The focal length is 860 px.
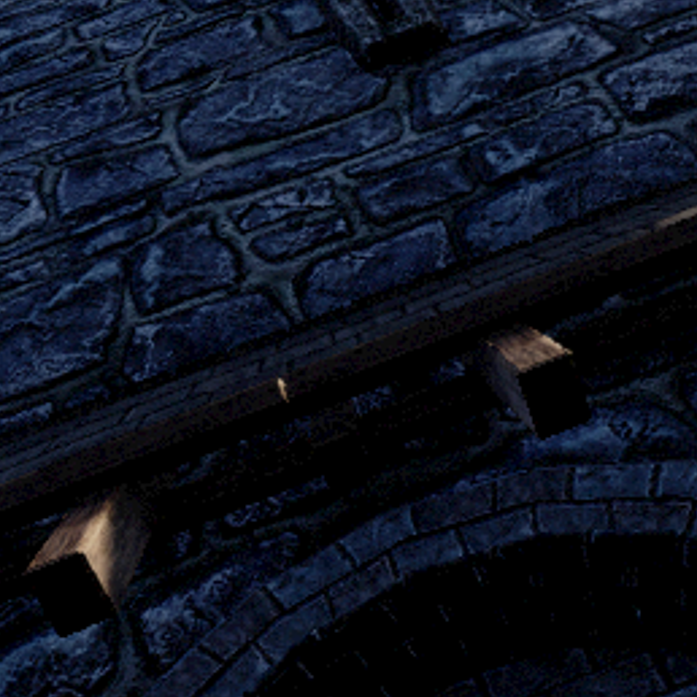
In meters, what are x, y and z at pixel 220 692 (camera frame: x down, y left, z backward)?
(1.11, 0.40, -2.75)

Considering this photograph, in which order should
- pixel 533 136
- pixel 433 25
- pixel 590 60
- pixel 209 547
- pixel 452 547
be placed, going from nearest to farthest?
pixel 452 547, pixel 209 547, pixel 533 136, pixel 590 60, pixel 433 25

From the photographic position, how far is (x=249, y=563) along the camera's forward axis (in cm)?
317

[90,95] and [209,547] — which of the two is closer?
[209,547]

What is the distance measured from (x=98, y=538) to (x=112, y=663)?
3.17 ft

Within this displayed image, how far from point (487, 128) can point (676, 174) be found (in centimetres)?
107

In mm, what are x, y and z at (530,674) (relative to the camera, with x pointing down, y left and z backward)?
(1352, -758, -3393)

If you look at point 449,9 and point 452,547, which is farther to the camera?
point 449,9

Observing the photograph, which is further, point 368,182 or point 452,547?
point 368,182

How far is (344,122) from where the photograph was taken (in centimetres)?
498

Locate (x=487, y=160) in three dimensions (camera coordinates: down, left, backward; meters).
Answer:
(-0.92, -0.72, -4.39)

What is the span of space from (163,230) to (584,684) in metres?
3.08

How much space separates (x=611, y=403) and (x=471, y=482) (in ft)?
2.02

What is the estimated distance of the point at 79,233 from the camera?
4.94 m

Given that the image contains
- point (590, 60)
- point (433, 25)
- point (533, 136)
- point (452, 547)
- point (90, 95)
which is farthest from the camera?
point (90, 95)

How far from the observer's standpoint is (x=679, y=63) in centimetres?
450

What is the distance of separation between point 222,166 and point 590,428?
276cm

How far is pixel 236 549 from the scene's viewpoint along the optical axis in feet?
10.6

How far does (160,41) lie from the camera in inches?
246

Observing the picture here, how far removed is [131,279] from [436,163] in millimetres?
1633

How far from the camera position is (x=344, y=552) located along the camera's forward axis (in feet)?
9.75

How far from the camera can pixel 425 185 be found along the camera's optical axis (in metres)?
4.40

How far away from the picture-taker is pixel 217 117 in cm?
538
